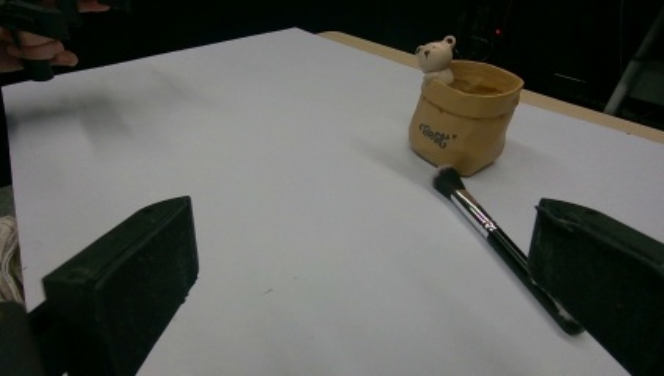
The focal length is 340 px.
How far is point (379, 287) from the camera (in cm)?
21.2
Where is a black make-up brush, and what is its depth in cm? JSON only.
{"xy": [494, 234], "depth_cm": 23.3}
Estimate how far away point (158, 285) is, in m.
0.071
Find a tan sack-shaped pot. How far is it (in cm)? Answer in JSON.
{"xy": [465, 116], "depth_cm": 26.5}
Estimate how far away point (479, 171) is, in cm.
30.5
